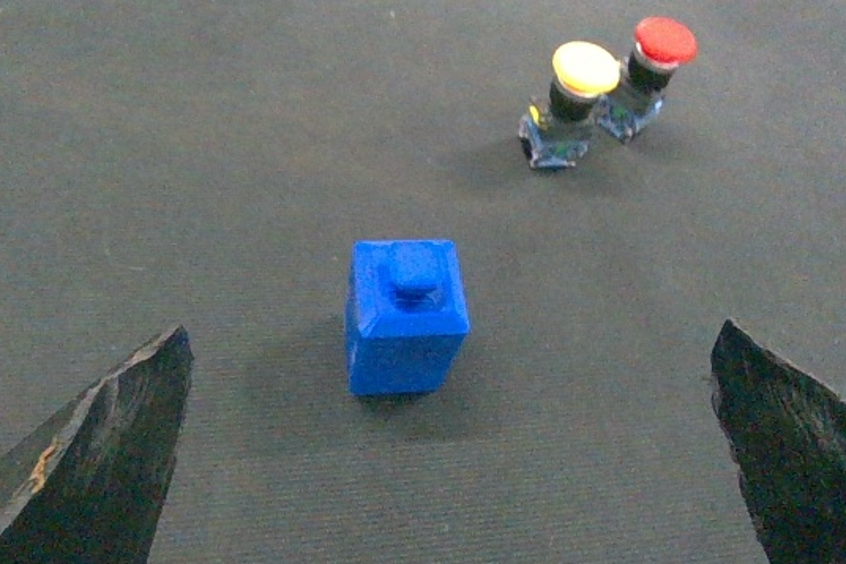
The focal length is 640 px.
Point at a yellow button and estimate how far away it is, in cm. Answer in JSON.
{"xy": [584, 67], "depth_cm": 37.0}
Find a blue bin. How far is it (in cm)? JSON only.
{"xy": [406, 308], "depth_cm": 26.1}
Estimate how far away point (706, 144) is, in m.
0.463
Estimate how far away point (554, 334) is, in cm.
34.7
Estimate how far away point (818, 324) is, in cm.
37.7
